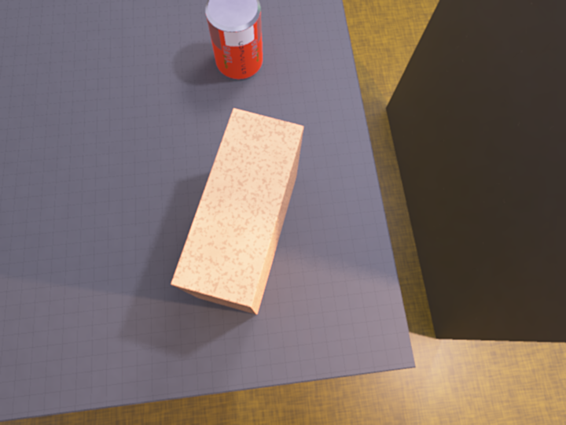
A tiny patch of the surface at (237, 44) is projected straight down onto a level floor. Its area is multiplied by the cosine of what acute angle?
90°
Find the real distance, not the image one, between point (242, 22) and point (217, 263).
33 centimeters
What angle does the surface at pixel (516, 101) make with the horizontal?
90°
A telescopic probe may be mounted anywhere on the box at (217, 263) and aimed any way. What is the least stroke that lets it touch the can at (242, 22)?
14 centimeters
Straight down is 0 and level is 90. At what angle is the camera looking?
17°
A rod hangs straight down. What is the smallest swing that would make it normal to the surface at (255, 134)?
0°
